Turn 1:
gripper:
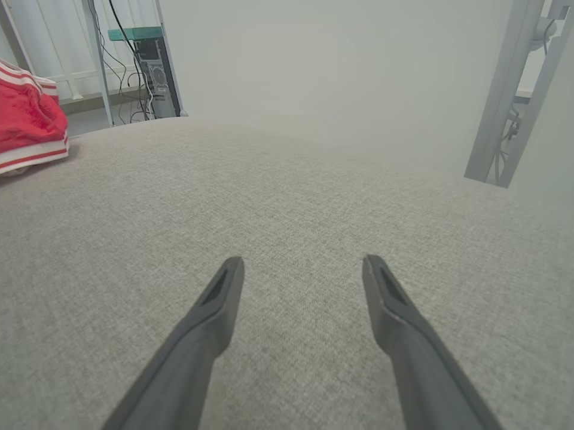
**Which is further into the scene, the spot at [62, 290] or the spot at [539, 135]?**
the spot at [539, 135]

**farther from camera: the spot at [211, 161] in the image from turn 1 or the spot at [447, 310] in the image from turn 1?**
the spot at [211, 161] in the image from turn 1

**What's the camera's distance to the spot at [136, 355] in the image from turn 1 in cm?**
11.4 cm

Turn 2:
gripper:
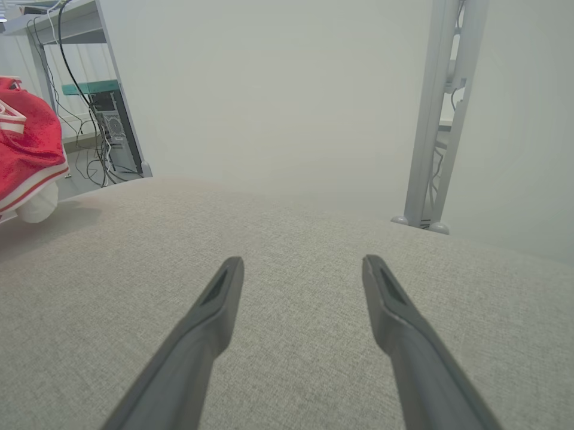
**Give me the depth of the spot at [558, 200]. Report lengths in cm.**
45.2 cm

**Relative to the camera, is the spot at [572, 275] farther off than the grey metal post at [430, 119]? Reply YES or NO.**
NO

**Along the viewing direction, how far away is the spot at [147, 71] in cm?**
91.9 cm

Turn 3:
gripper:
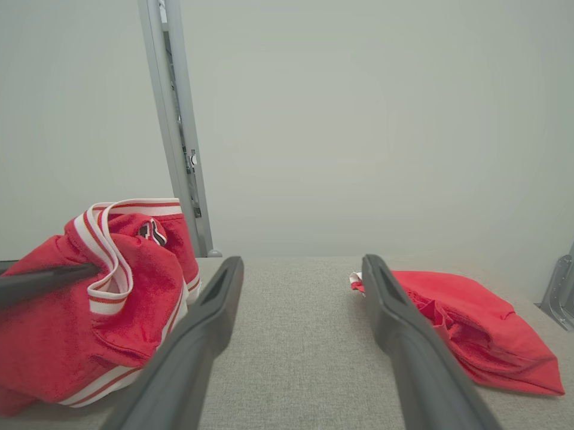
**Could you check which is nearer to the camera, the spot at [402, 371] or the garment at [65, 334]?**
the spot at [402, 371]

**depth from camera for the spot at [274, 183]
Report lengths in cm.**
72.4 cm

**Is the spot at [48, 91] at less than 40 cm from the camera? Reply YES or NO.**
NO

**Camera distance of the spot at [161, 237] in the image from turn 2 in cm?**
32.0 cm

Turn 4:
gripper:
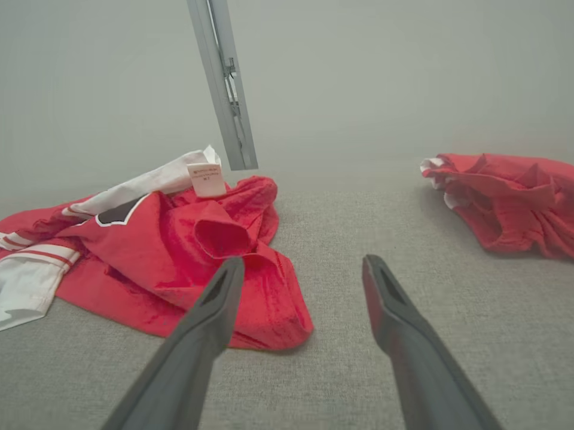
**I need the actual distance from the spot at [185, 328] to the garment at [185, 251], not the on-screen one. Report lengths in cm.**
14.9 cm

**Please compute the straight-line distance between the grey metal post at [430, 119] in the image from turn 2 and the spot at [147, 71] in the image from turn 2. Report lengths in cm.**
83.7 cm

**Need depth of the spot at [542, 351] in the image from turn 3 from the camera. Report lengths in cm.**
23.3 cm

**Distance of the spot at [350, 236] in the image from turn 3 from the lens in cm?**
76.3 cm

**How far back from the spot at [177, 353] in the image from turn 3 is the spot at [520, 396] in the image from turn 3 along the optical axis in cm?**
16.4 cm

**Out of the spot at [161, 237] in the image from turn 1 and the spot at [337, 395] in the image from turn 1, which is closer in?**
the spot at [337, 395] in the image from turn 1

